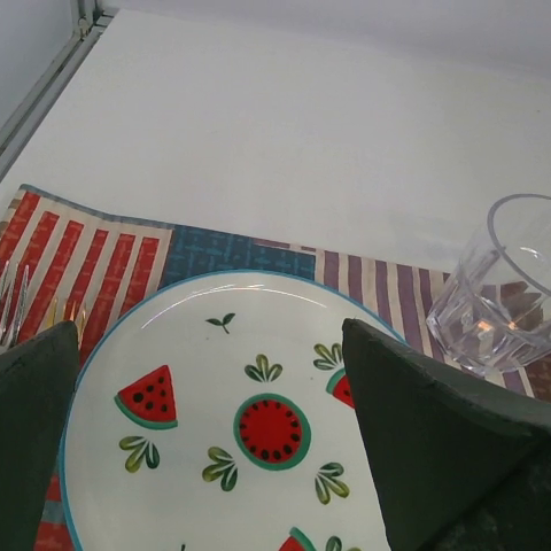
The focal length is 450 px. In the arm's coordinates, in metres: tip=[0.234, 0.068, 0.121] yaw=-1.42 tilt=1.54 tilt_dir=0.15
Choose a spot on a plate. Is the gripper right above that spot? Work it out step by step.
Plate: pixel (210, 439)
Spot straight below the gripper: (191, 438)
Gap right in the image ~ 0.010 m
Gap up in the image ~ -0.001 m
Image right, in the arm's axes = (cos(yaw), sin(yaw)) = (cos(-1.42), sin(-1.42)) = (0.150, -0.989)
Image up, in the arm's axes = (-sin(yaw), cos(yaw)) = (0.989, 0.150)
Move = gap right * image right + gap up * image up = 0.010 * (0.150, -0.989) + (-0.001) * (0.989, 0.150) = (0.001, -0.010) m
Target = tip + move = (0.234, 0.068) + (0.001, -0.010) = (0.235, 0.058) m
Distance to move = sqrt(0.001**2 + (-0.010)**2) = 0.010 m
Lined up (within 0.02 m)? 0.010 < 0.02, so yes
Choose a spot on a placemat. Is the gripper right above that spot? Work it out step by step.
Placemat: pixel (101, 261)
Spot straight below the gripper: (191, 438)
Gap right in the image ~ -0.066 m
Gap up in the image ~ 0.121 m
Image right, in the arm's axes = (cos(yaw), sin(yaw)) = (cos(-1.42), sin(-1.42)) = (0.150, -0.989)
Image up, in the arm's axes = (-sin(yaw), cos(yaw)) = (0.989, 0.150)
Move = gap right * image right + gap up * image up = -0.066 * (0.150, -0.989) + 0.121 * (0.989, 0.150) = (0.110, 0.083) m
Target = tip + move = (0.234, 0.068) + (0.110, 0.083) = (0.344, 0.151) m
Distance to move = sqrt(0.110**2 + 0.083**2) = 0.138 m
Lined up (within 0.02 m)? 0.138 >= 0.02, so no
